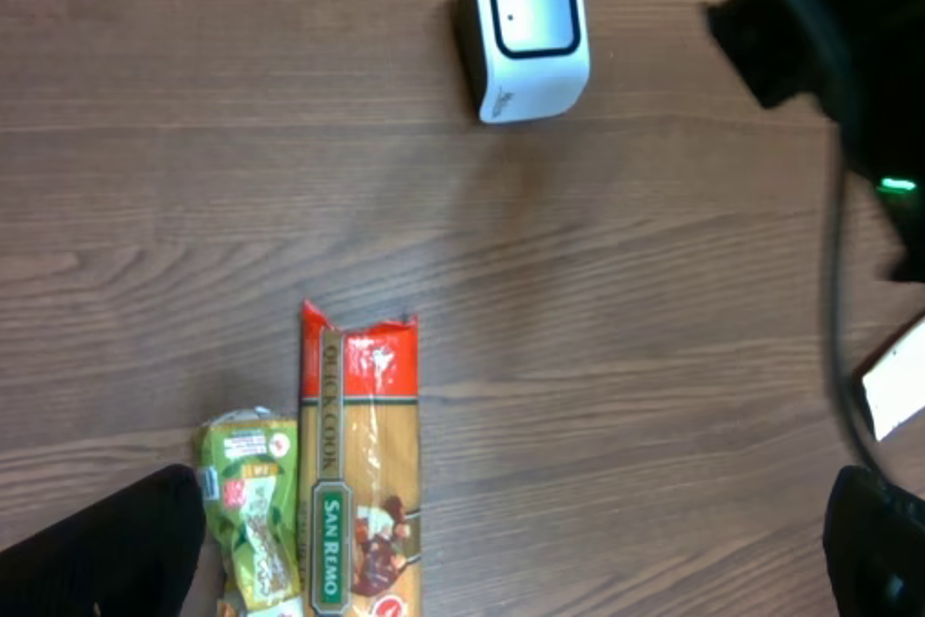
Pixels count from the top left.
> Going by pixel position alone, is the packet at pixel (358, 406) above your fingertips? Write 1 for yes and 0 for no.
1
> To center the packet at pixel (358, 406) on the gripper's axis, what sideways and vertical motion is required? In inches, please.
3.7 in to the left and 6.5 in down
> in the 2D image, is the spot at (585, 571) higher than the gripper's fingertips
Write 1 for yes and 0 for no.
0
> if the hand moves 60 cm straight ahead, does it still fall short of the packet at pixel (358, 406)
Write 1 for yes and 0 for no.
0
